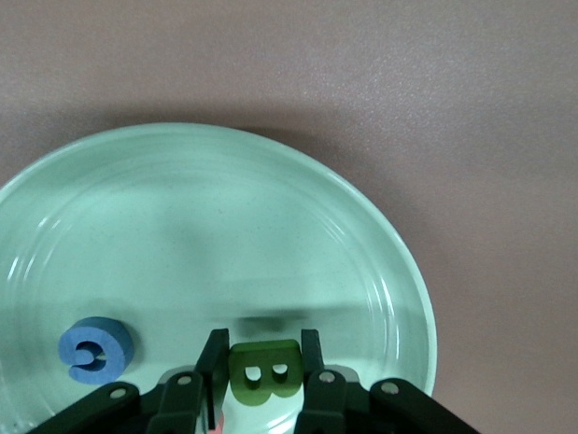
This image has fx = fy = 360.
The pale green plate at <360, 234> has a depth from the camera of 15 centimetres.
Pixel <517, 251> has a depth from the camera of 16 centimetres.
The distance separating pixel <382, 287> and pixel <26, 212> is roughly 15 centimetres.
